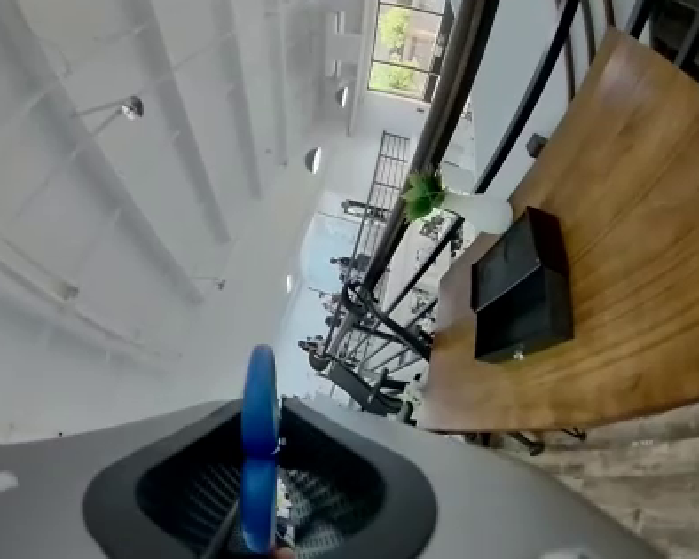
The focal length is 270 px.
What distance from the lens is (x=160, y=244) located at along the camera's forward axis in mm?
3223

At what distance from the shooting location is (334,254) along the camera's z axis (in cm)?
704.0

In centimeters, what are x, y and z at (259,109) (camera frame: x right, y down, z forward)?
(-170.0, -363.2, 487.0)

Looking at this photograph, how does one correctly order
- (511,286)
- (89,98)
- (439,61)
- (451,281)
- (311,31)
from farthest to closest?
(439,61) > (311,31) > (89,98) > (451,281) > (511,286)

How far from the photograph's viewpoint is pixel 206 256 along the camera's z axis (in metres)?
5.048

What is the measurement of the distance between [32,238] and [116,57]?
7.122 feet

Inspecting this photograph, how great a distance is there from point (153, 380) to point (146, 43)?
17.790ft

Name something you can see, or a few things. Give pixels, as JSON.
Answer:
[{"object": "dark box", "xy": [522, 291]}]

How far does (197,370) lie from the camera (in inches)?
194.15

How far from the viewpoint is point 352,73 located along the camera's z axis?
19.926 feet

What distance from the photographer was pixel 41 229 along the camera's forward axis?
56.76 inches

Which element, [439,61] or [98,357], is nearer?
[98,357]

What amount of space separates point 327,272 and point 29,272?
6.076m

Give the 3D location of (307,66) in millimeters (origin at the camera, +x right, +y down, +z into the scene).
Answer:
(-742, -5429, 5776)

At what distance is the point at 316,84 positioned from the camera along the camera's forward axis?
6.338 m

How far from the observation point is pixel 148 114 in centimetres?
243.6

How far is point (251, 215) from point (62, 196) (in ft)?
15.230

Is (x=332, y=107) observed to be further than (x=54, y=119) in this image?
Yes
